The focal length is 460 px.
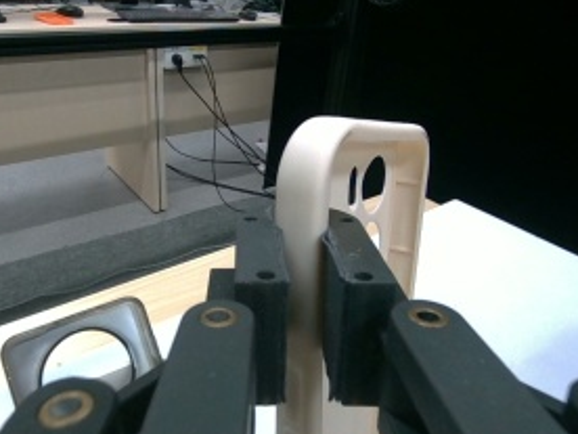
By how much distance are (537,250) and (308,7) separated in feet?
3.539

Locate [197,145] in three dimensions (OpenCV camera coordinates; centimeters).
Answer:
(-51.5, -40.1, 252.4)

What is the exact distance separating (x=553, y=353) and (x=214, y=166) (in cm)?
198.0

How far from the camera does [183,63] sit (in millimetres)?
1608

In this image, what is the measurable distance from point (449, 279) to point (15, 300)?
1.340 m

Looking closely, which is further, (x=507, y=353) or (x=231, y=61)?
(x=231, y=61)

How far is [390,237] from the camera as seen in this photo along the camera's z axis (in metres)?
0.189

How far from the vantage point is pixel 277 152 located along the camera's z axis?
1.677m

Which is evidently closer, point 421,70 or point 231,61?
point 421,70

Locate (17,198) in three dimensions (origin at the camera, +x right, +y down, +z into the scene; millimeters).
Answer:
(-1187, -83, 1900)

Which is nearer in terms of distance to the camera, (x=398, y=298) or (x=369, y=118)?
(x=398, y=298)

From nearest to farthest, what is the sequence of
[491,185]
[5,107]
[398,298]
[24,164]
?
[398,298] < [491,185] < [5,107] < [24,164]

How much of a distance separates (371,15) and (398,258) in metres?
1.356

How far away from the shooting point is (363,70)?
1.458m

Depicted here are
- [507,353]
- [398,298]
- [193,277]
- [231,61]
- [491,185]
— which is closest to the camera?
[398,298]

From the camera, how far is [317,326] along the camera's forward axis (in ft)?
0.317

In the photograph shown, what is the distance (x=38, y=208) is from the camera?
1.838 m

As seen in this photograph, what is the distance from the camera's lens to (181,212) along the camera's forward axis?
6.215ft

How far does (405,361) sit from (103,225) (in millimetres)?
1877

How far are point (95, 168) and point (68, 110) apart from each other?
765 millimetres

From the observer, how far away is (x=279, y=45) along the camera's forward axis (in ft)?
4.769

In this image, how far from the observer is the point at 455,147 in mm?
1277

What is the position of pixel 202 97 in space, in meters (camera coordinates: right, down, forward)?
(-0.339, -0.463, 1.739)
